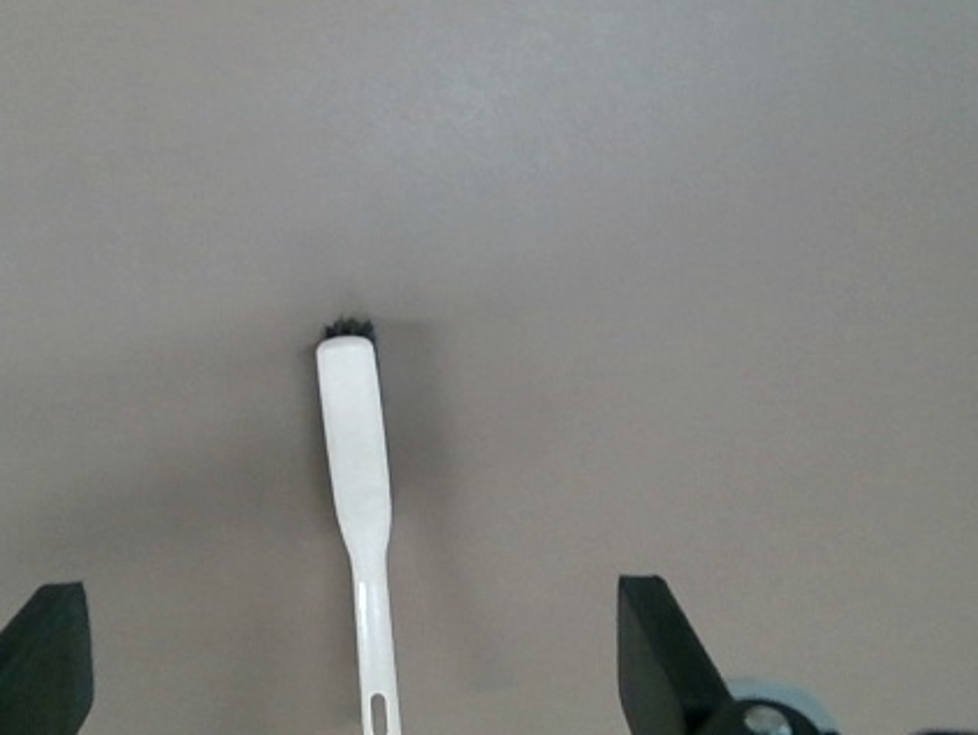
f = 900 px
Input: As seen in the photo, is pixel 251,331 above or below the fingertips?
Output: Above.
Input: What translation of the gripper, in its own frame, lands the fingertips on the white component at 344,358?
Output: Left: 3.1 centimeters, down: 4.9 centimeters and forward: 42.6 centimeters.
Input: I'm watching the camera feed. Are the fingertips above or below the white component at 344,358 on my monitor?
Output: Below.
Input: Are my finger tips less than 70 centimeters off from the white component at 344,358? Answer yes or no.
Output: Yes.
